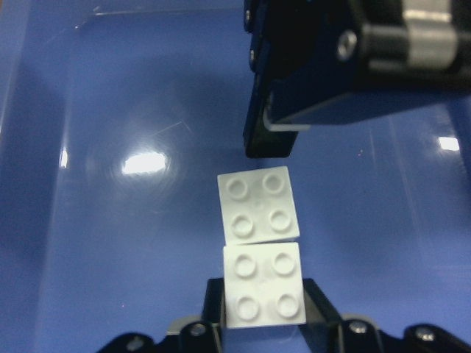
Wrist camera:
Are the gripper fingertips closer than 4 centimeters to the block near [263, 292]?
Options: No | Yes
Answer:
Yes
